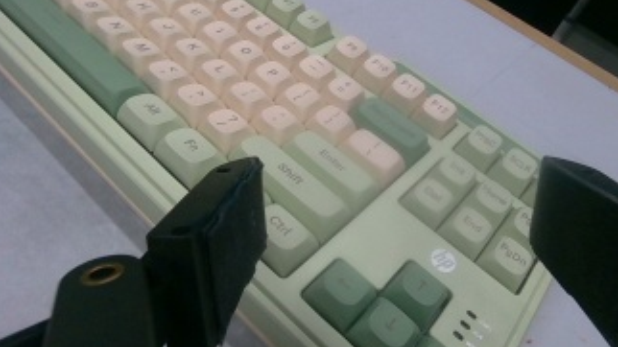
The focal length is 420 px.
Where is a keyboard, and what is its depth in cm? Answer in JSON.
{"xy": [189, 71], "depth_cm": 18.5}
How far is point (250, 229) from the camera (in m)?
0.087
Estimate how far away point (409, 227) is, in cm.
16.4
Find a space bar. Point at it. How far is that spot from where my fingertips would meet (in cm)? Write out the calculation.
Where the fingertips would meet: pixel (398, 196), depth ≈ 11.2 cm
Space bar: pixel (110, 83), depth ≈ 16.3 cm
Ahead = object depth - fingertip depth = 16.3 - 11.2 = 5.1 cm
Right of the fingertips ≈ -10.9 cm
Down from the fingertips ≈ -4.2 cm
Straight-line distance = √(ahead² + right² + down²) = √(5.1² + (-10.9)² + (-4.2)²) = 12.7 cm
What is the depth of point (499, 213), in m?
0.171
